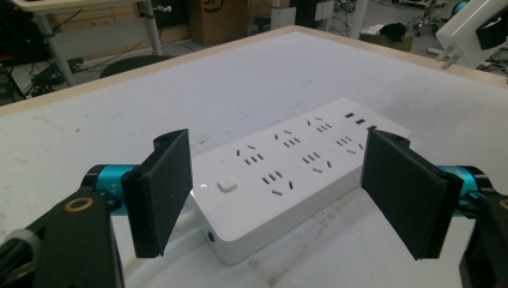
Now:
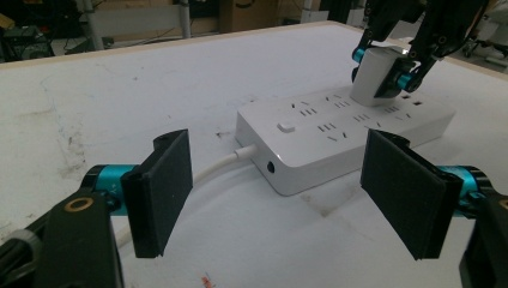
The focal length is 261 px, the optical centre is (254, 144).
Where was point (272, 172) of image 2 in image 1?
[213, 241]
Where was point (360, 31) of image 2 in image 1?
[324, 36]
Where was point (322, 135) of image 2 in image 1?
[267, 189]
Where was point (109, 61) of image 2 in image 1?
[50, 111]
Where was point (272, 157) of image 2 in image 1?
[210, 228]
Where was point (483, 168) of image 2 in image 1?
hidden
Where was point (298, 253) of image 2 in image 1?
out of view
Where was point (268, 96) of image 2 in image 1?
[221, 133]
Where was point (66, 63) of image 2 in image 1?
[1, 119]
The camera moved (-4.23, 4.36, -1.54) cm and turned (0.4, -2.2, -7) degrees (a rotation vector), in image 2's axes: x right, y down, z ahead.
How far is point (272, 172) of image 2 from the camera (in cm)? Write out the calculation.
In image 1: (213, 241)
Lens distortion: small
With the camera's turn undone = (213, 241) rotated by (-0.4, 2.2, 7) degrees = (212, 237)
Disparity in y = 237 - 172 = 65 px
Pixels from centre = 237 - 144 = 93 px
Depth = (focal length * move down - pixels from centre * move ahead) / disparity = (261 * 4.36 - 93 * (-1.54)) / 65 = (1137.96 - (-143.22)) / 65 = 1281.18 / 65 = 19.7 cm
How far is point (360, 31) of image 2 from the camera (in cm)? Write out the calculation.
In image 1: (324, 36)
Lens distortion: small
With the camera's turn undone = (324, 36) rotated by (-0.4, 2.2, 7) degrees = (347, 47)
Disparity in y = 47 - 31 = 16 px
Pixels from centre = 47 - 144 = -97 px
Depth = (focal length * move down - pixels from centre * move ahead) / disparity = (261 * 4.36 - (-97) * (-1.54)) / 16 = (1137.96 - 149.38) / 16 = 988.58 / 16 = 61.8 cm
